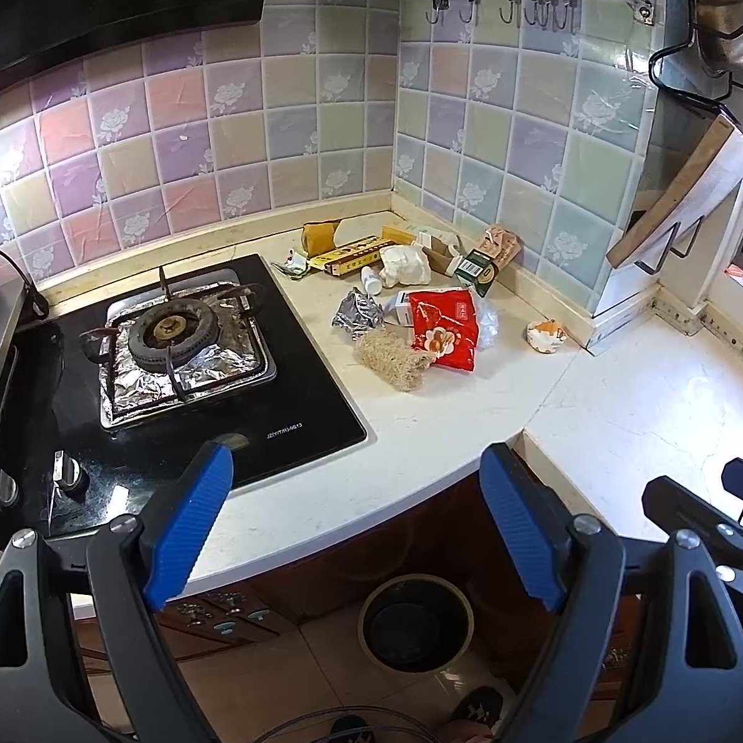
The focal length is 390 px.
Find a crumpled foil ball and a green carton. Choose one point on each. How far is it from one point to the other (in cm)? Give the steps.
Crumpled foil ball: pixel (357, 315), depth ≈ 47.4 cm
Green carton: pixel (476, 270), depth ≈ 54.2 cm
Offset across the image ≈ 18.8 cm
Depth offset = 54.2 − 47.4 = 6.8 cm
Total distance = √(offset across the image² + depth offset²) = √(18.8² + 6.8²) = 20.0 cm
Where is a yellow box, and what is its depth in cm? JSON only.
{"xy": [347, 255], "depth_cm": 59.6}
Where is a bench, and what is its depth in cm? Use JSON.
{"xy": [637, 396], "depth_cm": 42.3}
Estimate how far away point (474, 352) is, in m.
0.44
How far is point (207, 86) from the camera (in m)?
0.51
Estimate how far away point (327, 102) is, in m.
0.63
